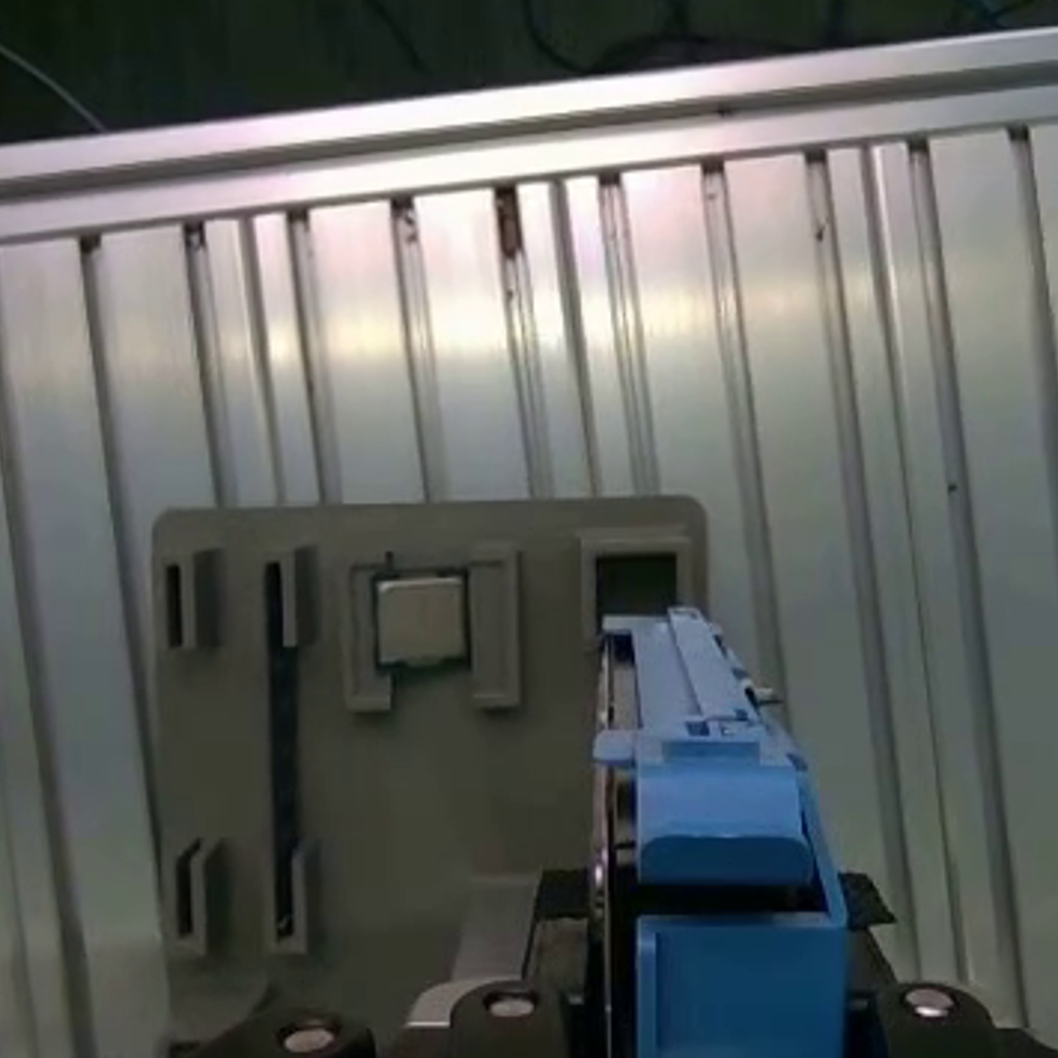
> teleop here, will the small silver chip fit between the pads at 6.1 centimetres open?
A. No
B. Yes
B. Yes
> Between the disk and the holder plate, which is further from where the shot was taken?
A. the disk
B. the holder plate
B. the holder plate
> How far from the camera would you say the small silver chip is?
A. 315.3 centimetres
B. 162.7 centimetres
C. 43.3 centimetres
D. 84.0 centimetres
C. 43.3 centimetres
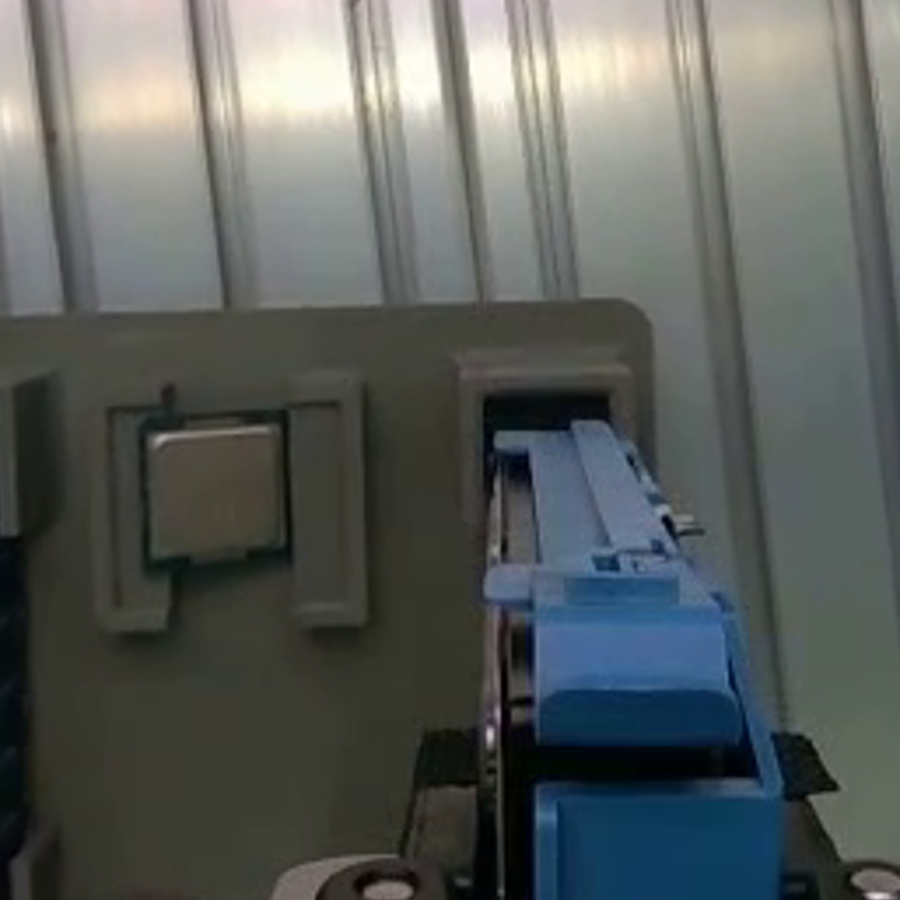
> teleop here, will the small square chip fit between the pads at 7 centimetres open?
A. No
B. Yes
B. Yes
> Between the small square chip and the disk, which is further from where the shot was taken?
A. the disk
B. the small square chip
B. the small square chip
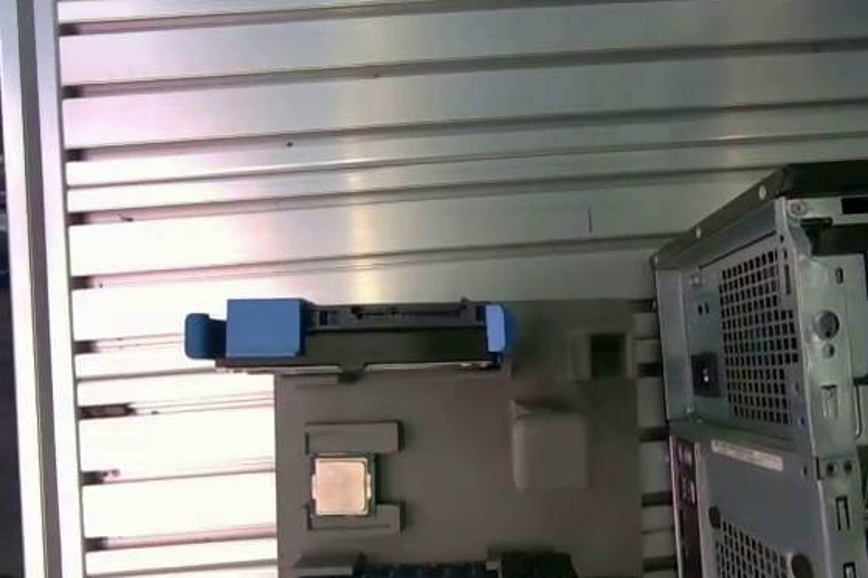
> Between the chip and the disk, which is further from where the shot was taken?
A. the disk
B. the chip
B. the chip
